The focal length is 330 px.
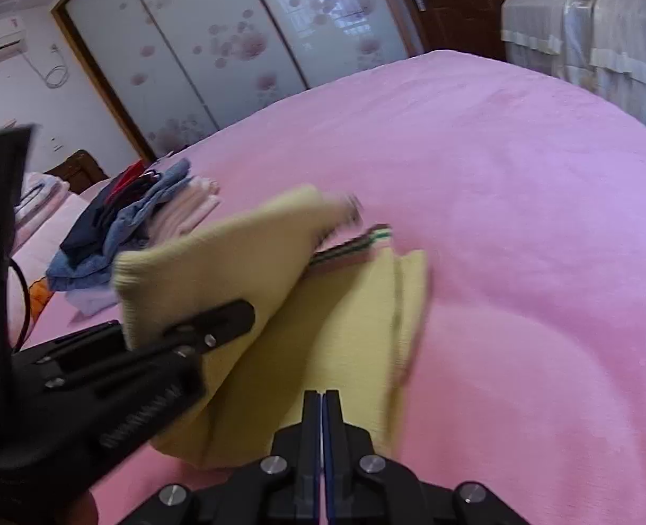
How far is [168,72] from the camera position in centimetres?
176.9

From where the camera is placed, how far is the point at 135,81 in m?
1.790

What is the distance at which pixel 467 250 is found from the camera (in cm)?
22.8

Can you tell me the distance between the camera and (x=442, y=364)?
0.169 meters

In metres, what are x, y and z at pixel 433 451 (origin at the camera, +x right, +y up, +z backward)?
(0.055, -0.090, -0.132)

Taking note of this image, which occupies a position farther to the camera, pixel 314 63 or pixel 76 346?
pixel 314 63

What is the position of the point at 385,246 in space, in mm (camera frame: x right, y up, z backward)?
(46, 12, -240)

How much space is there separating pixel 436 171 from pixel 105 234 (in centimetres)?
44.3

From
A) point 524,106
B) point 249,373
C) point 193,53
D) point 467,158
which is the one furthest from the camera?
point 193,53

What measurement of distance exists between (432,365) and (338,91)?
103.8cm

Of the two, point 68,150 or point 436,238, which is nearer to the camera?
point 436,238

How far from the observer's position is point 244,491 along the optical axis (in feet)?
0.192

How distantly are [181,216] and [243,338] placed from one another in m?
0.395

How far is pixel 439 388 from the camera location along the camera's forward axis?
158mm

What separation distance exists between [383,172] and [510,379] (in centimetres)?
28.7

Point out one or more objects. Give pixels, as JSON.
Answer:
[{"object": "sweater", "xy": [334, 330]}]

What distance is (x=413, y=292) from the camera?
0.205 meters

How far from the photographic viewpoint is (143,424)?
79mm
